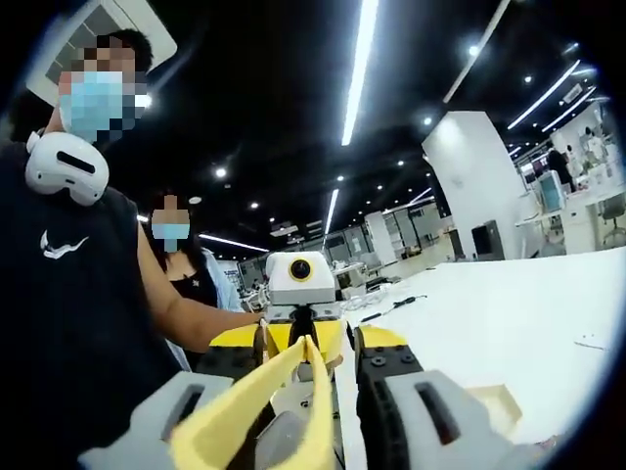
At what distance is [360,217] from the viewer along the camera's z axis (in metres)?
5.517

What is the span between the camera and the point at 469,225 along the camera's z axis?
2473 millimetres

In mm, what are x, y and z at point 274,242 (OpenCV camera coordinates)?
(-949, 137, 5503)

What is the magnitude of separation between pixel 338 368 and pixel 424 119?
11.222 feet

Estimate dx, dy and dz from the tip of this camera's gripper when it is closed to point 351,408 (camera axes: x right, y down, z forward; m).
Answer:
(0.097, 0.389, 0.261)

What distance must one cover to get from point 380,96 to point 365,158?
139.4cm

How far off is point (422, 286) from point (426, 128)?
111.73 inches

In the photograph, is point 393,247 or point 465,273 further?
point 393,247

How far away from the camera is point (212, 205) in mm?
3523

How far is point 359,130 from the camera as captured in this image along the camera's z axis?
2613mm

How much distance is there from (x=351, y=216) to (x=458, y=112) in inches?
147.86

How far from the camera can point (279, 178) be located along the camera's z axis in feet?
11.094

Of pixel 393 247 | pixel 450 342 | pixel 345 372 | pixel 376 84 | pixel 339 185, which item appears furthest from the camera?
pixel 393 247

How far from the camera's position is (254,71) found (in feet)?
4.587

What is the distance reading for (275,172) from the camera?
3.176m

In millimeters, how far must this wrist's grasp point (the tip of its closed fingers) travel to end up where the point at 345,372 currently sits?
631

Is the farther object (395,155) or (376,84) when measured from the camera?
(395,155)

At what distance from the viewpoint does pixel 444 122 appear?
2.305 m

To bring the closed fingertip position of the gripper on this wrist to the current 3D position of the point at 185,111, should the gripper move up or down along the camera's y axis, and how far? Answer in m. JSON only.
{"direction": "up", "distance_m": 1.346}

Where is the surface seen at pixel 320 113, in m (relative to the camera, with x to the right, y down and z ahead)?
(0.128, -1.485, 2.149)

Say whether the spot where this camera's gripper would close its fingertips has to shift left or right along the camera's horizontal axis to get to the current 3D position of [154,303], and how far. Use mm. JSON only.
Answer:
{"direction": "left", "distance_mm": 333}

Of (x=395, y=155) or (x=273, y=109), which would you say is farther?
(x=395, y=155)

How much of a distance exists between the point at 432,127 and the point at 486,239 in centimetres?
199.5

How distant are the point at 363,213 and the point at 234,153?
396.1 centimetres

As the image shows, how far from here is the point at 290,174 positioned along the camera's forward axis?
3.338m

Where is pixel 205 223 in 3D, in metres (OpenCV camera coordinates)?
(-2.271, -0.295, 4.114)

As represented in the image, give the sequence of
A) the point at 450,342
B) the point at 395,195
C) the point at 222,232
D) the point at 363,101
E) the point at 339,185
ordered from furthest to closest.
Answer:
the point at 395,195 → the point at 222,232 → the point at 339,185 → the point at 363,101 → the point at 450,342
